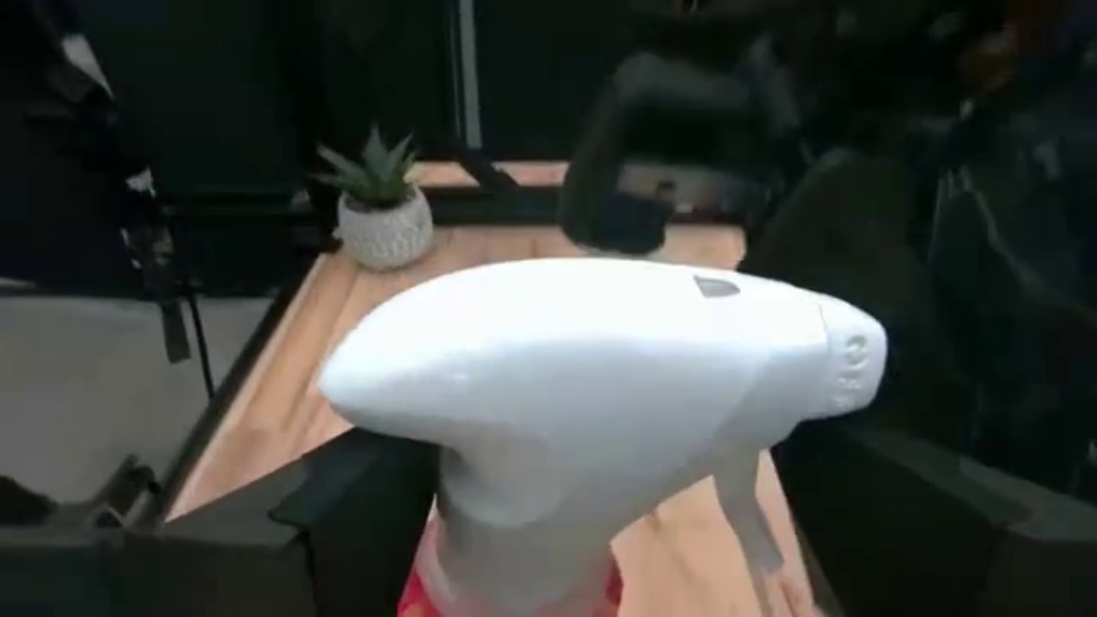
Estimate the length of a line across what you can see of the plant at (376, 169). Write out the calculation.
Real size ≈ 7.5 cm
Endpoints: (331, 164), (407, 173)
Size in pixels = √((407 − 331)² + (173 − 164)²) = 77 px
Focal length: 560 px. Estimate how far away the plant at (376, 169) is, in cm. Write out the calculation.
Depth = focal length × real size / size in pixels = 560 × 7.5 / 77 = 54.5 cm
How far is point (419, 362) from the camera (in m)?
0.07
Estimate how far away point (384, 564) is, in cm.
7.9
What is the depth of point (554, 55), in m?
1.29
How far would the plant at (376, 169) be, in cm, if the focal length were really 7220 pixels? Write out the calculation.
Depth = focal length × real size / size in pixels = 7220 × 7.5 / 77 = 703.2 cm
